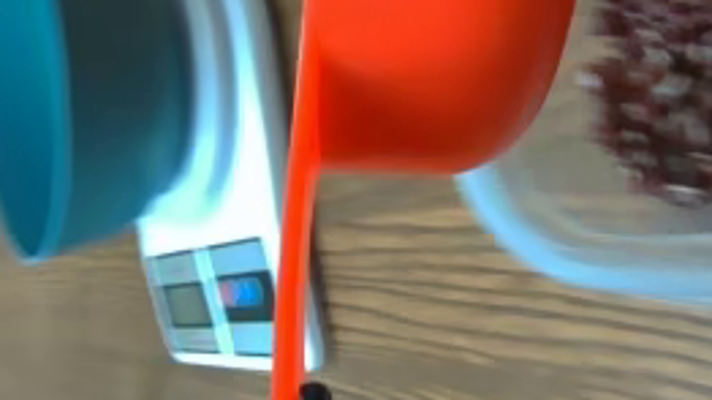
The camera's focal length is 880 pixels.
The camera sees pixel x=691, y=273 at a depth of 5.9 inches.
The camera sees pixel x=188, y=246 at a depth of 17.6 inches.
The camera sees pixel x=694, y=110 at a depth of 7.5 inches.
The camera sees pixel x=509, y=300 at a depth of 11.5 inches.
